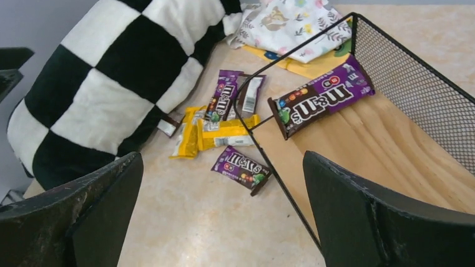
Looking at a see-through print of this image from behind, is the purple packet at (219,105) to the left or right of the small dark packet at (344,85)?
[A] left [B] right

B

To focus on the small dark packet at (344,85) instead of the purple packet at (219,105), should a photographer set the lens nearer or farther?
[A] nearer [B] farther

A

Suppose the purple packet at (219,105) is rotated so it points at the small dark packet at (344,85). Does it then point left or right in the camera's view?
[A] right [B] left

A

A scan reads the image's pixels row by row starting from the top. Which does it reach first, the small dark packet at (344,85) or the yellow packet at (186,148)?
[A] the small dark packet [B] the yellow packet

A

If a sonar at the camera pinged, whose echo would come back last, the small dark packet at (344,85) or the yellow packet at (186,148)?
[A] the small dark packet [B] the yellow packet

B

